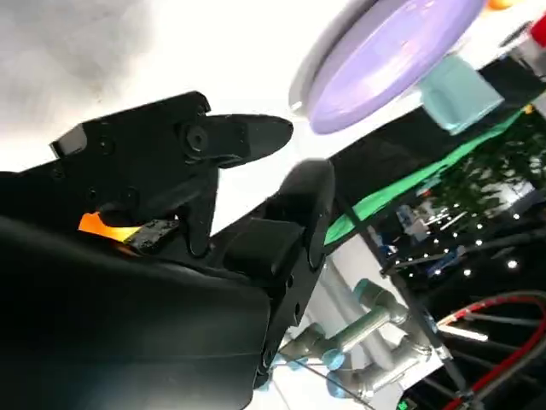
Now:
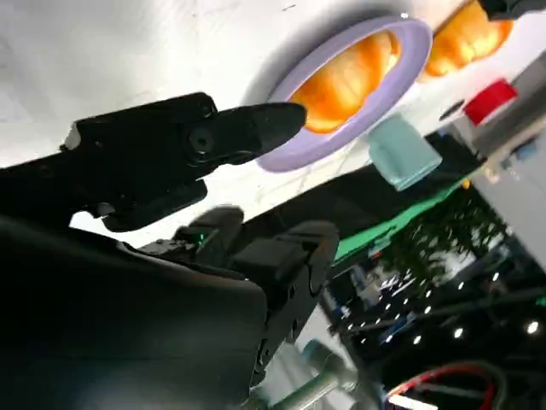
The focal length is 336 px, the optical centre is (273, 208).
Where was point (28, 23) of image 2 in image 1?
[117, 51]
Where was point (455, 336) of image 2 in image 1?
[509, 267]
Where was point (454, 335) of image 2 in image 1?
[507, 266]
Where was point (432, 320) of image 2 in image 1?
[484, 253]
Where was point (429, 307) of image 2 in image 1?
[480, 240]
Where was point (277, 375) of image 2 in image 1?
[327, 308]
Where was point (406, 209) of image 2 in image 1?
[458, 147]
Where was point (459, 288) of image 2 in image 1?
[515, 218]
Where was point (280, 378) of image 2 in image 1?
[330, 312]
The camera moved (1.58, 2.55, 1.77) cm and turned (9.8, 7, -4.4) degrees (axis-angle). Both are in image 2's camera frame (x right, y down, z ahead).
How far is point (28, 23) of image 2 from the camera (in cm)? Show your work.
Match in image 1: (117, 51)
Lens distortion: small
Corrected for the turn = (117, 51) rotated by (-9.8, -7, 4.4) degrees = (87, 96)
Disparity in y = 96 - 23 = 73 px
Pixels from centre = 96 - 208 = -112 px
Depth = (focal length * move down - pixels from centre * move ahead) / disparity = (336 * 2.55 - (-112) * 1.77) / 73 = (856.8 - (-198.24)) / 73 = 1055.04 / 73 = 14.5 cm
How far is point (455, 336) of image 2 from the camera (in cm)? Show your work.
Match in image 1: (509, 267)
Lens distortion: small
Corrected for the turn = (509, 267) rotated by (-9.8, -7, 4.4) degrees = (455, 338)
Disparity in y = 338 - 336 = 2 px, too small to triangulate
Estimated depth ≈ 453.2 cm
